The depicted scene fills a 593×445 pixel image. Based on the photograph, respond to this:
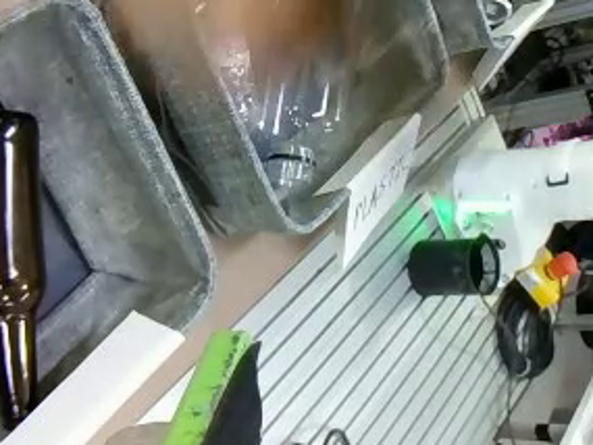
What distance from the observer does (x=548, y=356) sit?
1.209 meters

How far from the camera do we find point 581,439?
1.122 m

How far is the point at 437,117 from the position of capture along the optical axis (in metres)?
0.843

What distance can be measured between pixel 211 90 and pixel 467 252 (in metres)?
0.579

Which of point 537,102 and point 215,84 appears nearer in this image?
point 215,84

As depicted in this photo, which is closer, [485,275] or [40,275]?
[40,275]

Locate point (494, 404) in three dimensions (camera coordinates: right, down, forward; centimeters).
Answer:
(30.9, 29.5, 115.6)

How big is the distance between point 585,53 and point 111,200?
2.053m

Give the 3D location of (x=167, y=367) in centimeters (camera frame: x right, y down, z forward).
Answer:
(-10.1, 11.2, 57.5)

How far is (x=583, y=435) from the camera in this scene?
44.20 inches

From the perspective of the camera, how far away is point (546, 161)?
1.019m

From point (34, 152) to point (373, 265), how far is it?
590 millimetres

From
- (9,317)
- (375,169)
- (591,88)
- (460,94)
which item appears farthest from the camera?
(591,88)

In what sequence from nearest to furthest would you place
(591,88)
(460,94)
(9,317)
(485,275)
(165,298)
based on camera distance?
(9,317) < (165,298) < (460,94) < (485,275) < (591,88)

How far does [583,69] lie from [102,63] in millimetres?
2134

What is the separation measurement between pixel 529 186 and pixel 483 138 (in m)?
0.161

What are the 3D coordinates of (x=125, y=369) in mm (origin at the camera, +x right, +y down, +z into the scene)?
(-108, 91, 459)

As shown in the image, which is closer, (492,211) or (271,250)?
(271,250)

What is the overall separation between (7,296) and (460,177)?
78.0 centimetres

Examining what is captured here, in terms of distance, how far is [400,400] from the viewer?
98.9 centimetres

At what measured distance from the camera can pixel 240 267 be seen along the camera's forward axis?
62.8 cm

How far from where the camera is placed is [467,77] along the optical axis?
88.6cm

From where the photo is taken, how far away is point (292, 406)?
846mm
